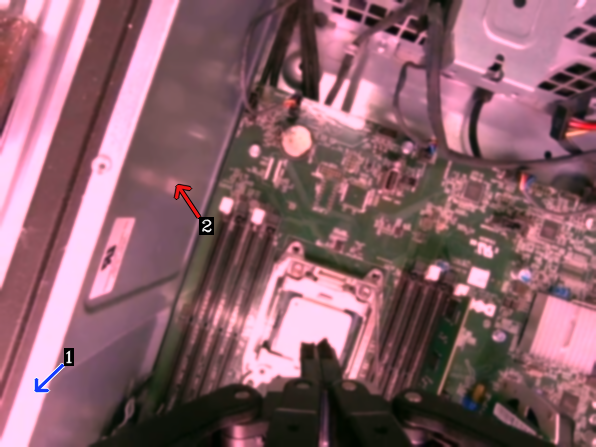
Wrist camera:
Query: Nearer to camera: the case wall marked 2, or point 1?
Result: In the depth comparison of the case wall marked 2 and point 1, the closer one is point 1.
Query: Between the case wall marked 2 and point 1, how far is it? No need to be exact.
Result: The straight-line distance between point 1 and the case wall marked 2 is 10 centimetres.
